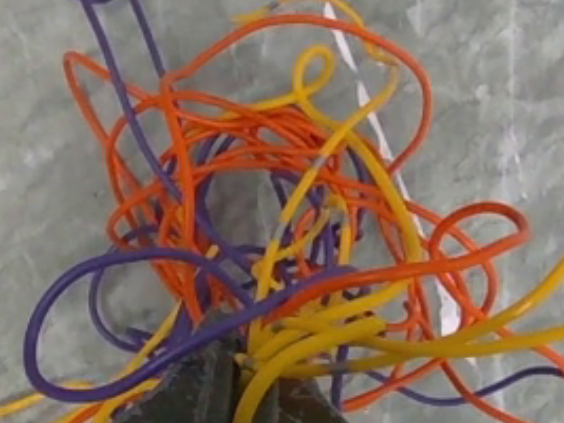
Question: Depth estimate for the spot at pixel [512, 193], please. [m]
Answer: approximately 0.264 metres

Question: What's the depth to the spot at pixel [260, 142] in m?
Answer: approximately 0.232 metres

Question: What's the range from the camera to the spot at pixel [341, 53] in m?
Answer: approximately 0.247 metres

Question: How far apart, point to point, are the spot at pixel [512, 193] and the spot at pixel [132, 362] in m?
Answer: approximately 0.118 metres

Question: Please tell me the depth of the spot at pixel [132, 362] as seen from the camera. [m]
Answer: approximately 0.236 metres

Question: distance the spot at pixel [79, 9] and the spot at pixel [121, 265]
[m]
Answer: approximately 0.065 metres

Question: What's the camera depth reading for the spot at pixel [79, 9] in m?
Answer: approximately 0.228 metres

